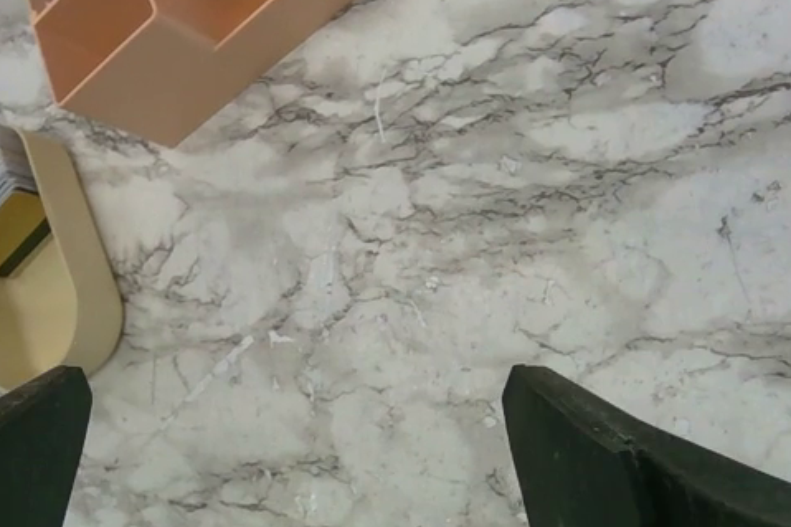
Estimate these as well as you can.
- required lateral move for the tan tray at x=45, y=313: left
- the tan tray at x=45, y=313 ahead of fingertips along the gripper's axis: 0.240 m
